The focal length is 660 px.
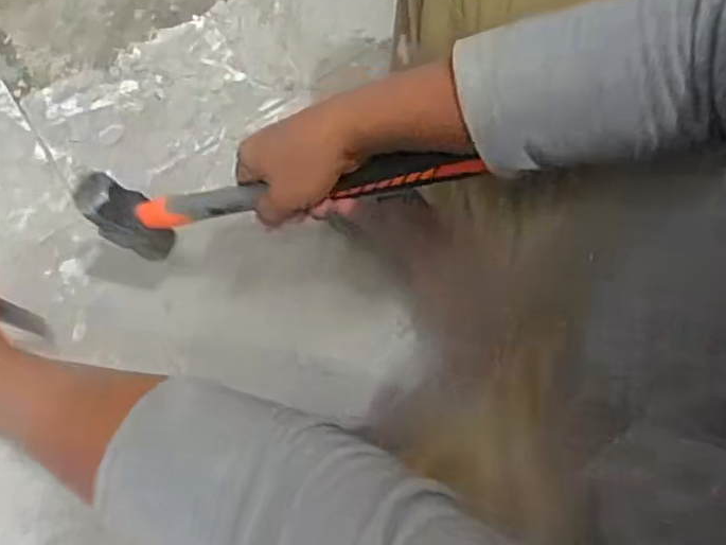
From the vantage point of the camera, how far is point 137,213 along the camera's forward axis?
1.741 feet

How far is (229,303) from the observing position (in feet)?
2.27

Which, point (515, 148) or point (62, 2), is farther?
point (62, 2)

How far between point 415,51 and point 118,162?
1.246 feet

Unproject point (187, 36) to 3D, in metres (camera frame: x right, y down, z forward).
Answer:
(-0.210, -0.280, 0.736)

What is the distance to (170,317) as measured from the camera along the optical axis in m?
0.67

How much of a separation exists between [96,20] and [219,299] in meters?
0.36

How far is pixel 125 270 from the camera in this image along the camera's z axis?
0.68 m

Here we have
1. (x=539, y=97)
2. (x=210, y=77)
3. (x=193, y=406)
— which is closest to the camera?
(x=193, y=406)

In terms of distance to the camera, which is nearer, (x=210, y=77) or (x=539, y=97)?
(x=539, y=97)

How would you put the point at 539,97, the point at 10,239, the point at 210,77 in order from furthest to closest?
1. the point at 210,77
2. the point at 10,239
3. the point at 539,97

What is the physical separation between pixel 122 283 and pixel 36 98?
0.797 feet

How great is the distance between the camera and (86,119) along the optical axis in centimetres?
69.7

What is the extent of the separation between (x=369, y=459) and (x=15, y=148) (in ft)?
1.90

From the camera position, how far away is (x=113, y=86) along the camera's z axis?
2.333 feet

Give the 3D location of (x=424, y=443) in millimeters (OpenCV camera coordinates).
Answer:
(52, 158, 666)

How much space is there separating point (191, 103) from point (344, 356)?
327 millimetres

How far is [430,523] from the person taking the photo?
0.26m

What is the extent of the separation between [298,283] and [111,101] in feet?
0.98

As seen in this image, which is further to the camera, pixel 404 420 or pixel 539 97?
pixel 404 420

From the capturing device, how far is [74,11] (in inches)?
28.16

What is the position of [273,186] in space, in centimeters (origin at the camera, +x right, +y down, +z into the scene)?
(-6.4, -6.1, 45.4)

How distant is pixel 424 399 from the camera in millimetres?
685
